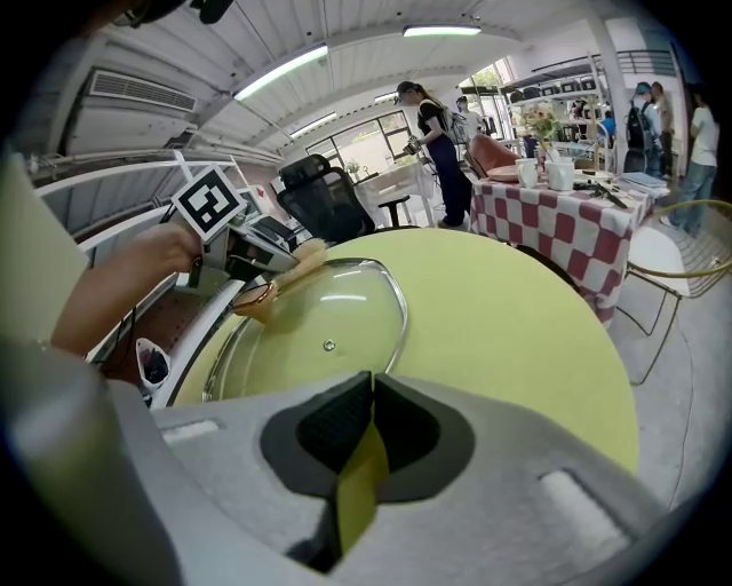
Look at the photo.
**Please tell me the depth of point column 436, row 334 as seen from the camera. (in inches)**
5.2 inches.

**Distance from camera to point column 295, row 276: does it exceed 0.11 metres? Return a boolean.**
True

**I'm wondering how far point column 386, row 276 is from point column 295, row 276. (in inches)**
5.8 inches.

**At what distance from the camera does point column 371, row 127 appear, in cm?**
394.6 centimetres.

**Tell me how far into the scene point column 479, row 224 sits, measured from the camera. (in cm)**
72.9 centimetres.

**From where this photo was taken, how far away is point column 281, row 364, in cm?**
16.2 centimetres.

